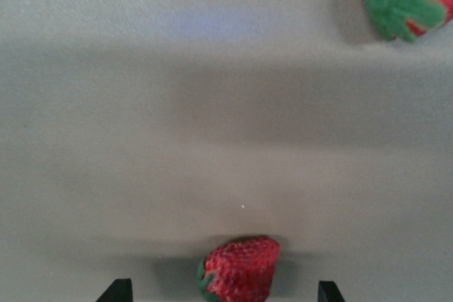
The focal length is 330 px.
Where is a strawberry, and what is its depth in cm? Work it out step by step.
Pixel: (235, 274)
Edges: (200, 288), (274, 267)
Apparent size = sqrt((274 - 200)^2 + (288 - 267)^2) = 77 px
Physical size: about 3.4 cm
Depth = focal length * physical size / apparent size = 330 * 3.4 / 77 = 14.6 cm
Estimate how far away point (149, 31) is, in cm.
12.2
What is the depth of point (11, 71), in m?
0.128
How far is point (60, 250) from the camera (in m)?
0.160
